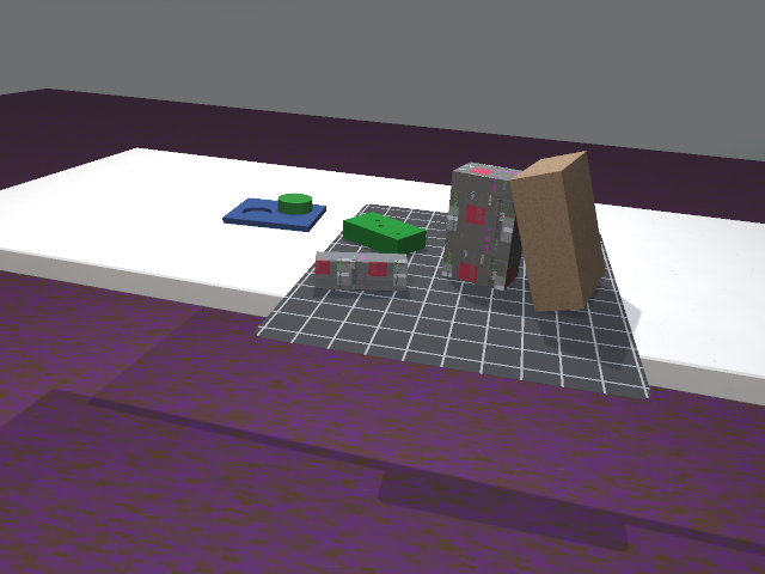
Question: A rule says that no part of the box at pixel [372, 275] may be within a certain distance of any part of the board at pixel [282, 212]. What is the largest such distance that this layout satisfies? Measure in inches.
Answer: 5.9 inches.

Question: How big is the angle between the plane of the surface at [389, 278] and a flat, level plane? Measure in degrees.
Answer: 90°.

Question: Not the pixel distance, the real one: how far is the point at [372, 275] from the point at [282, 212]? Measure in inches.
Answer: 10.0 inches.

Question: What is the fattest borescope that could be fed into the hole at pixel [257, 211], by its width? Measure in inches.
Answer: 1.6 inches.

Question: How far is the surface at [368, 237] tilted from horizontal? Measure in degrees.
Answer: 89°.

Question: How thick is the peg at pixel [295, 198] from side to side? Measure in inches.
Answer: 1.9 inches.

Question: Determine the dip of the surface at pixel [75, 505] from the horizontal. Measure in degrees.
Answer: 0°.

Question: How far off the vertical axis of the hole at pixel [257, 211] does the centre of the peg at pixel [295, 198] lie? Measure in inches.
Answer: 2.1 inches.

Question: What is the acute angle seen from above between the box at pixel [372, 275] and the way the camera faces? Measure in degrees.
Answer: 85°.

